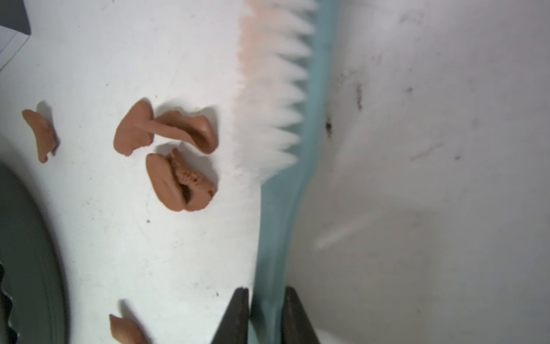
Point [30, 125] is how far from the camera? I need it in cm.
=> 13.1 centimetres
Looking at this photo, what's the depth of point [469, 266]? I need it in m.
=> 0.075 metres
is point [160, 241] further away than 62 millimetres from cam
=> Yes
